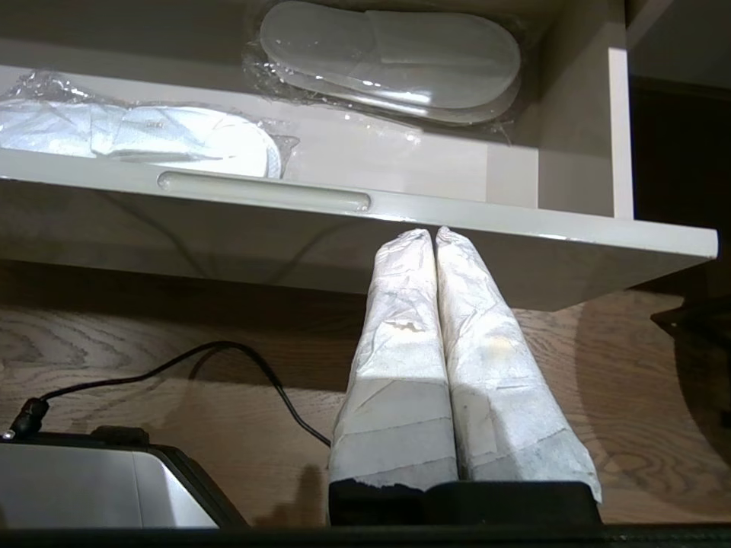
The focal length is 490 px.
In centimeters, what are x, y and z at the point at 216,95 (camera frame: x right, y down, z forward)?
(-15.7, -18.8, 52.3)

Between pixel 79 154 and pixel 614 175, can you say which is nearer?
pixel 614 175

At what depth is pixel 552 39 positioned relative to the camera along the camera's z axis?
510 millimetres

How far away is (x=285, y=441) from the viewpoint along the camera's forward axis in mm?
810

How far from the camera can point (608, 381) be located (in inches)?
33.44

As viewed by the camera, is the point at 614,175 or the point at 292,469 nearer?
the point at 614,175

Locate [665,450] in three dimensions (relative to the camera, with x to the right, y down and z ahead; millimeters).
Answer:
(528, 311, 824)

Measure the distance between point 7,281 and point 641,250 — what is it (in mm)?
964

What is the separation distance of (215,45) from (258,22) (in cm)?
5.2

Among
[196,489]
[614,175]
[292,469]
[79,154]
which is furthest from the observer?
[292,469]

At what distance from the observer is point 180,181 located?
28.8 cm

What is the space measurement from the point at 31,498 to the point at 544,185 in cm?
65.3

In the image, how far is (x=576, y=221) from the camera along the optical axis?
0.297m

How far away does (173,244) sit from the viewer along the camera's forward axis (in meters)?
0.388

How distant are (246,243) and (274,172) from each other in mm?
144

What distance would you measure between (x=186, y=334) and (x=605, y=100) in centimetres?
72.5

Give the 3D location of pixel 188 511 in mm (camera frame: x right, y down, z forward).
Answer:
(-199, 269, 557)

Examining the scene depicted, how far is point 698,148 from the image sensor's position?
3.189 ft

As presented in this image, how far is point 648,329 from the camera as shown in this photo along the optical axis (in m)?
0.875

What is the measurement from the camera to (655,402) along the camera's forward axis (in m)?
0.843

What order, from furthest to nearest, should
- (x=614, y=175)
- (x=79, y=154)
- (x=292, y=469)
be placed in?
(x=292, y=469) → (x=79, y=154) → (x=614, y=175)

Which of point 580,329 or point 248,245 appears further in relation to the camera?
point 580,329

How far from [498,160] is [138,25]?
1.359 feet
